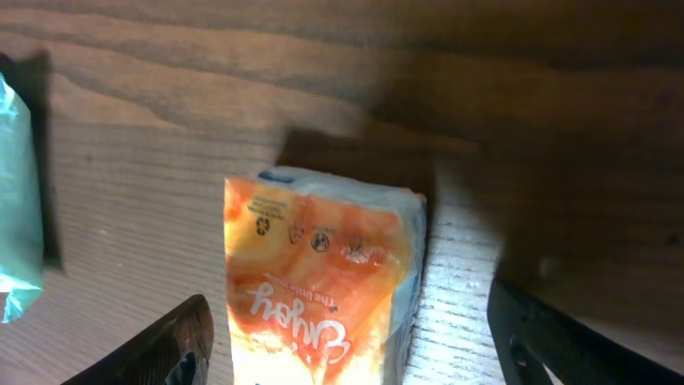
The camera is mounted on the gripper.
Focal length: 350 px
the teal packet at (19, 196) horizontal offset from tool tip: left by 15.1cm
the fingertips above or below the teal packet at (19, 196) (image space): below
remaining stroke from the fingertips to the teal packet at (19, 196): 7.4cm
